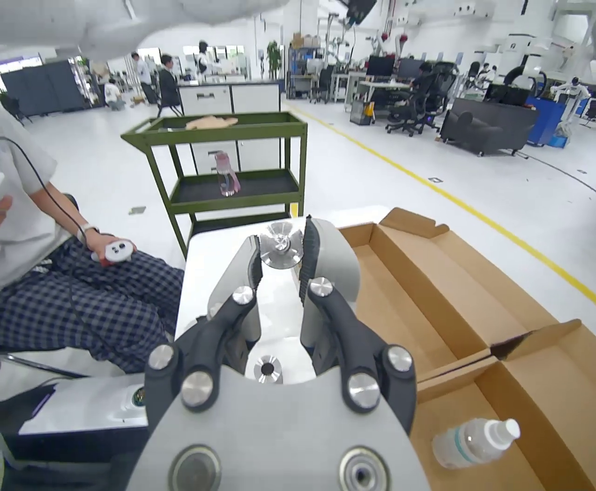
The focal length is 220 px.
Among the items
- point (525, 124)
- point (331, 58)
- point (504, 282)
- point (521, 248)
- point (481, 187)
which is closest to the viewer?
point (504, 282)

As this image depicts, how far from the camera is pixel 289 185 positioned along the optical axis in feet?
4.065

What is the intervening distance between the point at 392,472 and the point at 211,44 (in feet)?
20.970

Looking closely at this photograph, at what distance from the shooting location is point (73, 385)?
546mm

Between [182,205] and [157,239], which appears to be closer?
[182,205]

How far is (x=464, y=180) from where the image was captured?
223.9cm

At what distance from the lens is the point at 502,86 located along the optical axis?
259.6cm

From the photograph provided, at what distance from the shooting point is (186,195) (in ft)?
3.770

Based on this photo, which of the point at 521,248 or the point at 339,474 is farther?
the point at 521,248

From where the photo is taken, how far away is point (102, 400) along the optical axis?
504mm

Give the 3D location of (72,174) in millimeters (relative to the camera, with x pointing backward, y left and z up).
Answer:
(-2423, 2493, 711)

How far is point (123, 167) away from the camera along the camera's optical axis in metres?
2.596

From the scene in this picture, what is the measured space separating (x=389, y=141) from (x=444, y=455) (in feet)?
12.419

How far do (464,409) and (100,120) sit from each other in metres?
6.593

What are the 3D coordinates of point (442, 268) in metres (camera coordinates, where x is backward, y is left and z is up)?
(-0.452, -0.318, -0.066)

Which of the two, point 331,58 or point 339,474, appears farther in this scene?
point 331,58

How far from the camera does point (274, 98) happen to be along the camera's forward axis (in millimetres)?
1632

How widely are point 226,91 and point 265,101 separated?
0.940 ft

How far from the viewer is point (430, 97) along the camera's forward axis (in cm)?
360.2

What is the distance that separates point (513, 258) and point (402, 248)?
1505 mm

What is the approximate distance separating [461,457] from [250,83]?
1.945m

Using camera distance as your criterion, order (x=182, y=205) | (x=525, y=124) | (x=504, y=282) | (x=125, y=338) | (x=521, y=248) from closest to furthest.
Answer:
(x=504, y=282) → (x=125, y=338) → (x=182, y=205) → (x=521, y=248) → (x=525, y=124)

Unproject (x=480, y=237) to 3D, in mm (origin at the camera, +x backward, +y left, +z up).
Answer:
(-1506, -1355, -6)
